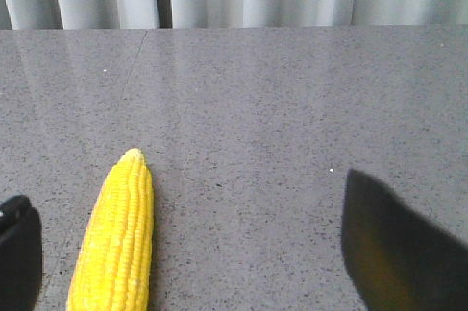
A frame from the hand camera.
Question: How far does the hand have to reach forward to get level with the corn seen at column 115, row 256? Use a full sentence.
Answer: To be level with the corn seen at column 115, row 256, the gripper must still advance 0.158 m.

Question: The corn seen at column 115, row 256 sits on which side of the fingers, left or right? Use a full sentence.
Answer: With the gripper as reference, the corn seen at column 115, row 256 sits to the left.

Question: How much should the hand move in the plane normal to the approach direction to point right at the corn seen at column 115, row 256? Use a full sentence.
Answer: To center the corn seen at column 115, row 256 on the tool axis, the gripper moves 0.050 m left and 0.138 m down.

